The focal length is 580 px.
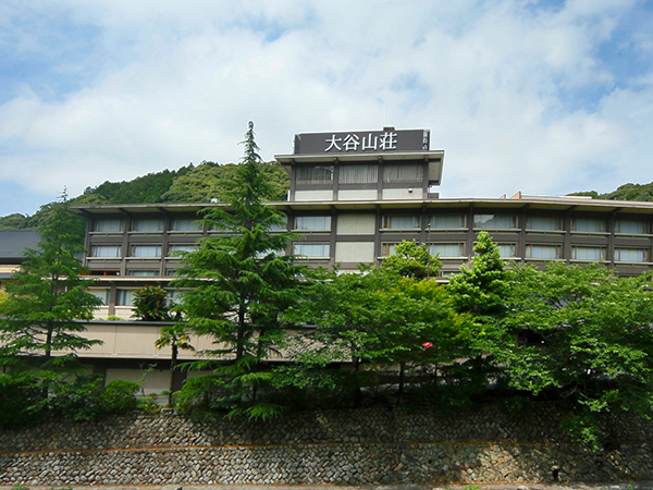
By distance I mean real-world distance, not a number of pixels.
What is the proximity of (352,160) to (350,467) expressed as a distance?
83.4 ft

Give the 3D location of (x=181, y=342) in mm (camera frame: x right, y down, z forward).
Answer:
(-4977, 3408, 21145)

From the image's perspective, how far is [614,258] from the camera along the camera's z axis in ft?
125

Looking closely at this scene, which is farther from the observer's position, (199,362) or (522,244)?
(522,244)

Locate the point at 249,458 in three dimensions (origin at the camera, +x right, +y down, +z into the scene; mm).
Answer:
(-2419, 7015, 19648)

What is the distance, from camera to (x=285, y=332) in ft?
66.1

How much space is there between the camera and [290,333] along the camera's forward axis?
867 inches

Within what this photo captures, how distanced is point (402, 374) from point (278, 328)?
4.93 meters

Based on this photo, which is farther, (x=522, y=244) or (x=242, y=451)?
(x=522, y=244)

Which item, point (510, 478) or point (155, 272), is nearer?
point (510, 478)

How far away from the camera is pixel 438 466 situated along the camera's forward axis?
1955 centimetres

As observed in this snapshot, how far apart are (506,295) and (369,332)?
5.51 metres

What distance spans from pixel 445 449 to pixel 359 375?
3873 millimetres

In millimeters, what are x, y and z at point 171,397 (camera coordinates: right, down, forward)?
(-5280, 5315, 21072)

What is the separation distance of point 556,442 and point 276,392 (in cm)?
1003

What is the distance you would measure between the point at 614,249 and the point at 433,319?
24.8 m

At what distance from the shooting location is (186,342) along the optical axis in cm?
2182

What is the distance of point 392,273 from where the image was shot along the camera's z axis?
2200cm

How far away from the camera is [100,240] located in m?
44.1

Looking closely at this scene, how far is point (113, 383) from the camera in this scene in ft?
68.4

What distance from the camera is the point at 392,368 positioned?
75.5 feet
